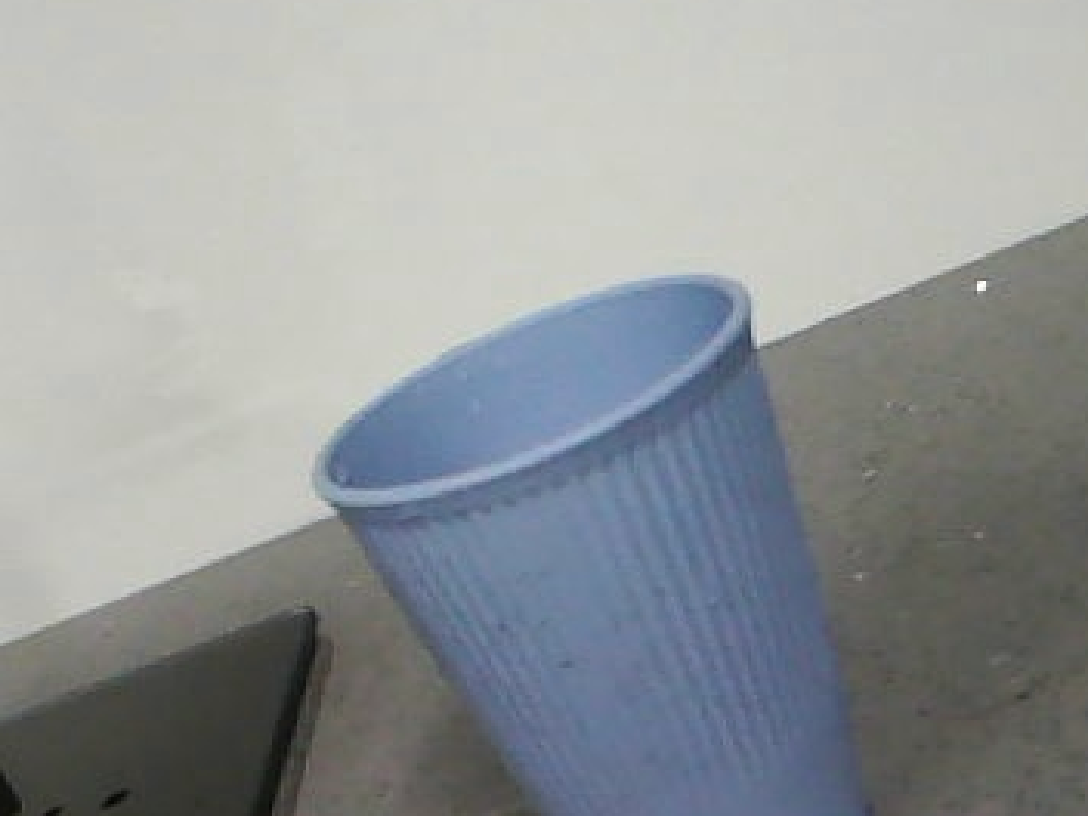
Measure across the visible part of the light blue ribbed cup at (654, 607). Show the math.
Physical size ~ 6.6 cm
Edge pixels: (484, 725), (797, 509)
Apparent size = sqrt((797 - 484)**2 + (725 - 509)**2) = 380 px
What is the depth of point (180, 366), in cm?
57.4
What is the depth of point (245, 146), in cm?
54.6
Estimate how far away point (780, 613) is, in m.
0.252
